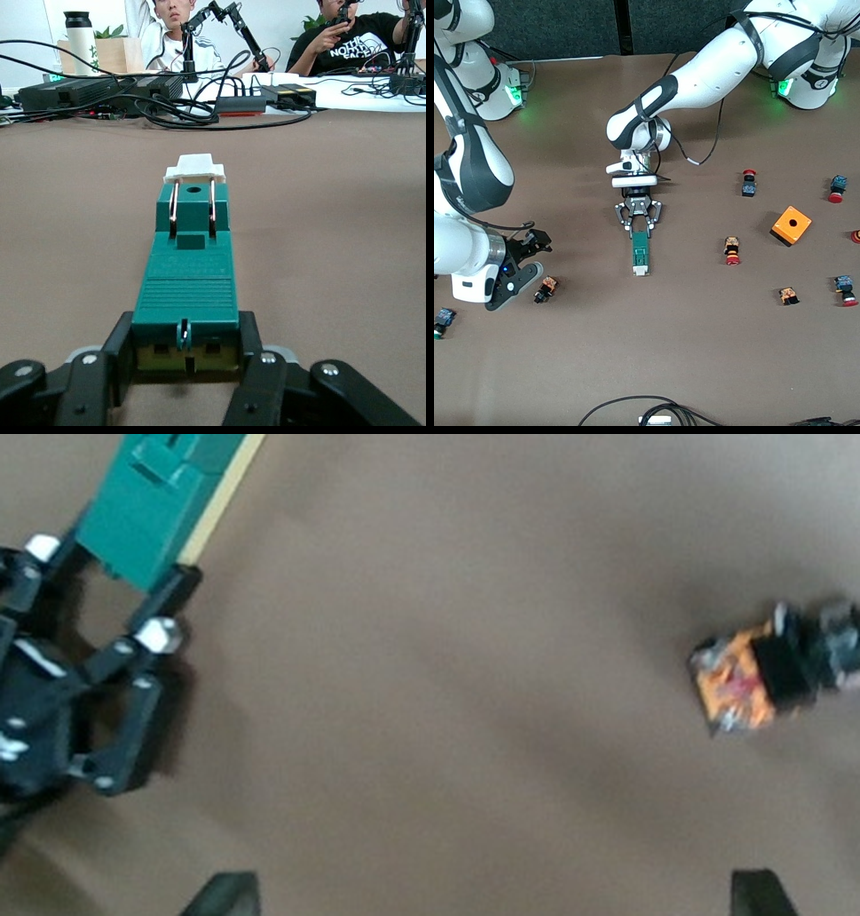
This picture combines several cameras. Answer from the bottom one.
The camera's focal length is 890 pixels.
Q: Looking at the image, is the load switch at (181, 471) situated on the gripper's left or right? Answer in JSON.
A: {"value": "left"}
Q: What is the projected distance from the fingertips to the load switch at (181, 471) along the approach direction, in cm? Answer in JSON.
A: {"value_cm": 23}
